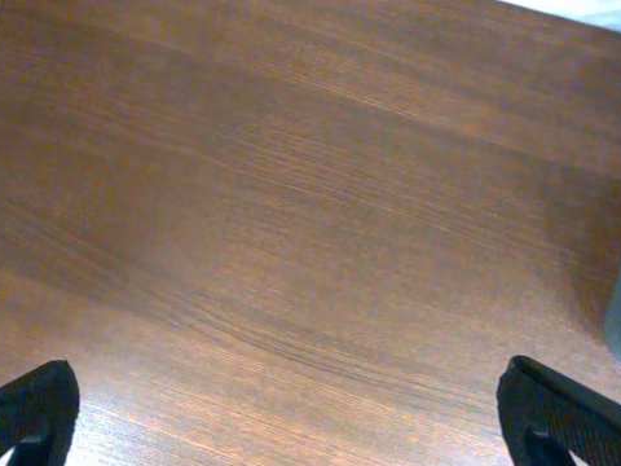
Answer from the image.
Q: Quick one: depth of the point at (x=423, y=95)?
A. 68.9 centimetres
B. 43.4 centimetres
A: B
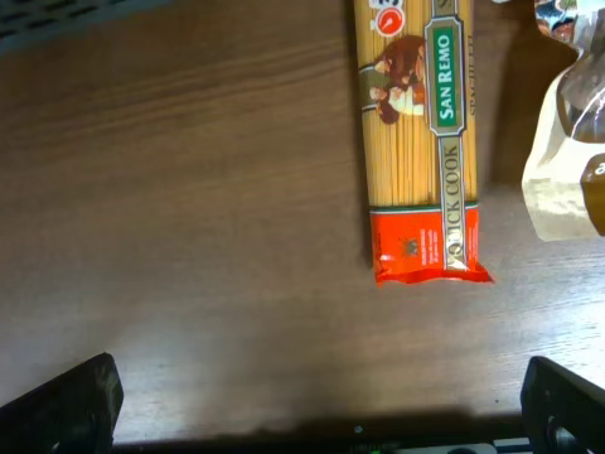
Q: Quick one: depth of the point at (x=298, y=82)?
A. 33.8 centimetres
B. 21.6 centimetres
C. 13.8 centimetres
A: A
